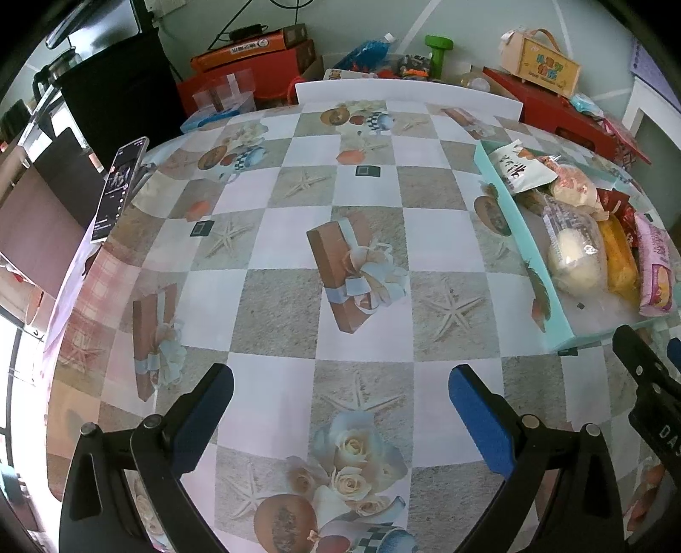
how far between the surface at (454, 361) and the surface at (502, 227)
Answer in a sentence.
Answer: They're about 13.5 cm apart.
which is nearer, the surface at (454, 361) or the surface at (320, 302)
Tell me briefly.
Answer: The surface at (454, 361).
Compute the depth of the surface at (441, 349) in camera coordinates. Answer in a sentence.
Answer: The camera is 15.5 cm from the surface at (441, 349).
